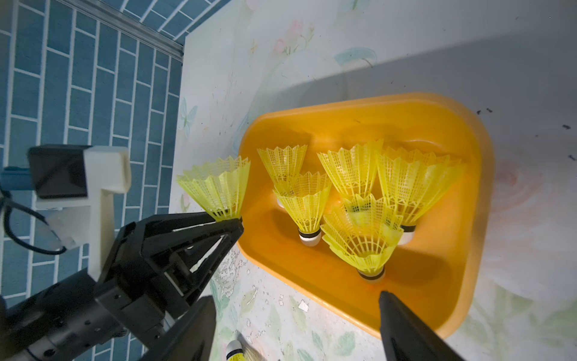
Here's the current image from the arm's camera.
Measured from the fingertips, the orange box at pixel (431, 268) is 6.0 in away.
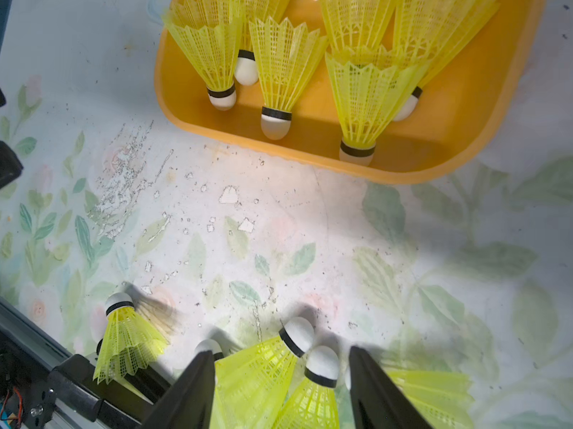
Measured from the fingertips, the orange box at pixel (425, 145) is 7.4 in away.
